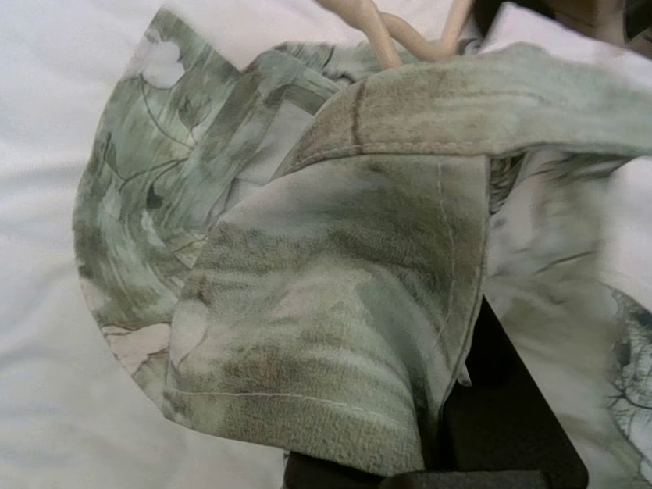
Between point (261, 11) and point (113, 280), the one lying at greater depth is point (261, 11).
Point (216, 447) sits 31 centimeters from the camera.
Point (126, 219) is at a depth of 33 centimeters.
In this image, the depth of point (628, 295) is roughly 35 centimeters.
From point (113, 280) to point (261, 11) it is 25 centimeters.
Relative to the camera, point (80, 478) sits at a depth of 31 centimeters.
From point (628, 295) to point (105, 241) it is 35 centimeters.
The estimated distance from point (126, 219) to point (216, 447) is 15 centimeters.
